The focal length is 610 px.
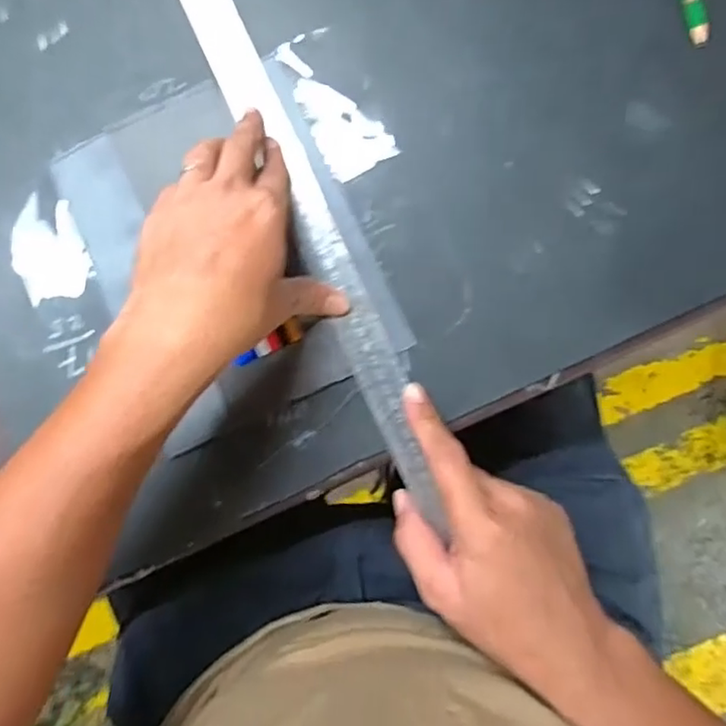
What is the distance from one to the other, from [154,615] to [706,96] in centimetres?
53.8

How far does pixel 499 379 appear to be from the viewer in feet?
1.288

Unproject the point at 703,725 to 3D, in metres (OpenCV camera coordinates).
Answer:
(0.172, 0.181, 0.353)

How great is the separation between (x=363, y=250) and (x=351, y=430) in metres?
0.116

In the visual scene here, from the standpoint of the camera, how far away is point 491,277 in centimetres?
38.9

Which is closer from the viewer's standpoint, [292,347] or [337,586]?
[292,347]

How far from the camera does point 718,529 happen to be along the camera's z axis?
3.788 ft

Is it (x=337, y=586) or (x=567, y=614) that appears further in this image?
(x=337, y=586)

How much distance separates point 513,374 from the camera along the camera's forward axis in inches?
15.46

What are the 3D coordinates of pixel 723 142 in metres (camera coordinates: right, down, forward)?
(0.225, -0.140, 0.383)

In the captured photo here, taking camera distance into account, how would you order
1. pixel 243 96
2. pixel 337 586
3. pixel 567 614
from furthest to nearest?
1. pixel 337 586
2. pixel 243 96
3. pixel 567 614

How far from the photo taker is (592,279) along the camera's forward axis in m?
0.389

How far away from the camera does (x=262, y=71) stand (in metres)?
0.387

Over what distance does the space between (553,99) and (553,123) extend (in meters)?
0.016

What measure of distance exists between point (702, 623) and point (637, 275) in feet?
3.340

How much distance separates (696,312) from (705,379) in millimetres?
880

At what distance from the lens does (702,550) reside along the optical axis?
1.166 metres

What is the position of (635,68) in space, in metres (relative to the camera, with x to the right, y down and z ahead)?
(0.174, -0.191, 0.381)

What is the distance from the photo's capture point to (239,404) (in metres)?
0.396

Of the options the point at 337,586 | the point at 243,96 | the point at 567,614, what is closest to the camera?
the point at 567,614

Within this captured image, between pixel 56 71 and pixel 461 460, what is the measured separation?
1.231ft

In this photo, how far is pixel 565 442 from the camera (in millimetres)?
540
